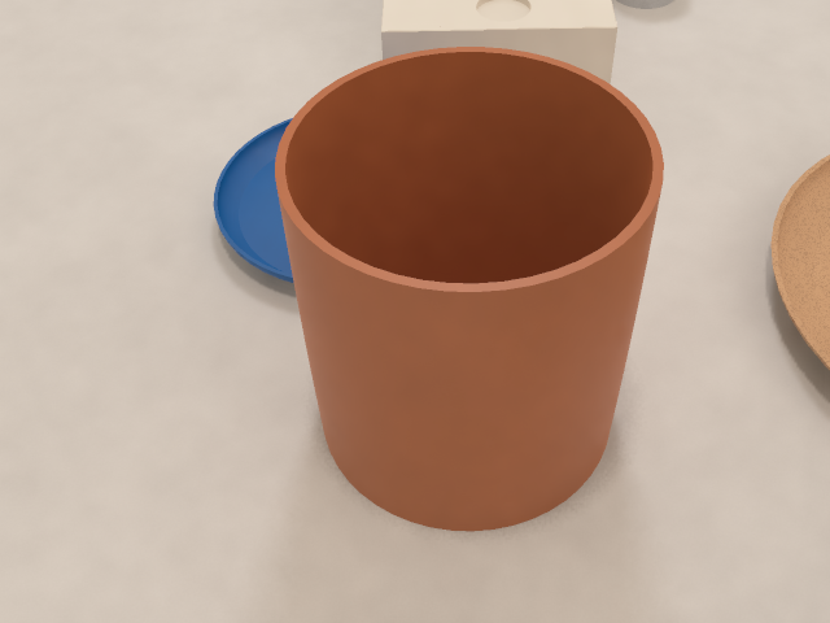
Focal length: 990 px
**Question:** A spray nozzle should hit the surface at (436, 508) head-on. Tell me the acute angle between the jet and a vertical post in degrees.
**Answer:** 88

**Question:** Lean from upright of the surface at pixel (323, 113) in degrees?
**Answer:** 0

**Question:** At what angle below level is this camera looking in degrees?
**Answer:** 47

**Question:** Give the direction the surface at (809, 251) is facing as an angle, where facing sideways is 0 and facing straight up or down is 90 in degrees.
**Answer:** 66

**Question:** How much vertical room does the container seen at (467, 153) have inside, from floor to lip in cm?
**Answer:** 13.8

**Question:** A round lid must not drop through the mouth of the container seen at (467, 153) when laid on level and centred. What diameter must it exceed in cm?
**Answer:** 12.9

